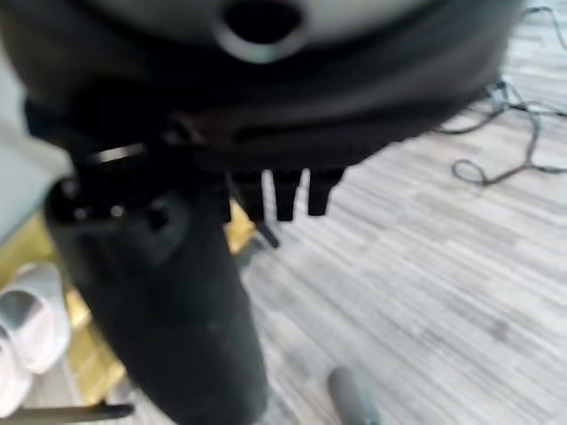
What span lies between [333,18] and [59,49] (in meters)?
0.044

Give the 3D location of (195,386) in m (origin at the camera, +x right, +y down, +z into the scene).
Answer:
(-0.029, 0.056, 0.090)

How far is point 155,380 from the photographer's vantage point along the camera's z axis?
8.5 centimetres

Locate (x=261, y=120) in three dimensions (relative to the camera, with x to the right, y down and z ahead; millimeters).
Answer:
(-4, -20, 54)

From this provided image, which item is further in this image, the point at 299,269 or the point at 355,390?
the point at 299,269

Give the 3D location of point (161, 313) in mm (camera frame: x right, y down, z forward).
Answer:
(-33, 25, 73)

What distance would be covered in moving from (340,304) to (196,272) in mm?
540

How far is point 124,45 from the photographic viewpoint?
0.143 ft

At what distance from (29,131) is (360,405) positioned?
0.561m

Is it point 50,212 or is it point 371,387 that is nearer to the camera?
point 50,212

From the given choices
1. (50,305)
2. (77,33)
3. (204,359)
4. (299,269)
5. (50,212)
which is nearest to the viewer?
(77,33)

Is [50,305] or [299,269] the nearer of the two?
[50,305]

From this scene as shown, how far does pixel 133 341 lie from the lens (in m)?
0.077

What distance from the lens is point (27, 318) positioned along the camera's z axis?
46.0cm

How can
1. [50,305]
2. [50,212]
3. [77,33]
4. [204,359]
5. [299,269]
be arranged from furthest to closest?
1. [299,269]
2. [50,305]
3. [204,359]
4. [50,212]
5. [77,33]

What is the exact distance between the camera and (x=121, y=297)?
0.068 metres

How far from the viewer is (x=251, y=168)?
0.070m

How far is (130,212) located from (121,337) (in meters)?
0.039

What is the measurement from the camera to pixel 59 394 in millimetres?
713

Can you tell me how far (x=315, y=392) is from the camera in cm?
50.4

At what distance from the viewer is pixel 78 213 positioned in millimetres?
62

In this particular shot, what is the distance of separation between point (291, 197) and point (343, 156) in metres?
0.054

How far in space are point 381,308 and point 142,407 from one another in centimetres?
57.9
